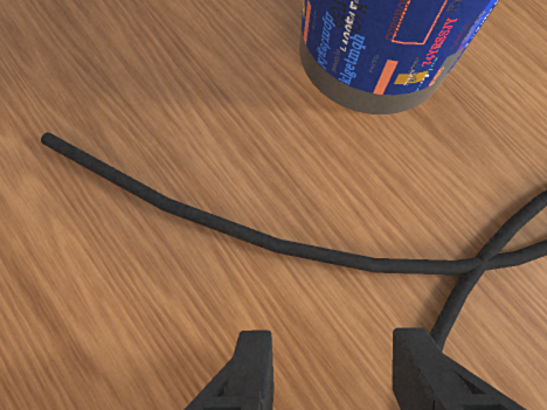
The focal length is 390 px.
Give an estimate of the distance between point 313,89 and point 111,53. Give it in centimetres. A rough figure will do. Just the number.
=> 9
Can you tell how much farther the camera is from point 111,53 than from point 102,339, in centimetres? A rough figure will do. Just the number.
=> 4
Say the depth of point 387,162. Give it in centimetres. A rough figure will do. Just the number.
=> 16
So how far away from us is point 313,89 in this picture, in centimetres? A rough figure will do. Just the number.
=> 17
Let me know the depth of point 367,306. Give it in centimetres. A rough figure will do. Just the number.
=> 14
What depth would a depth sensor at the camera report for point 60,307, in centimetres? A rough figure will do. Just the number.
=> 14
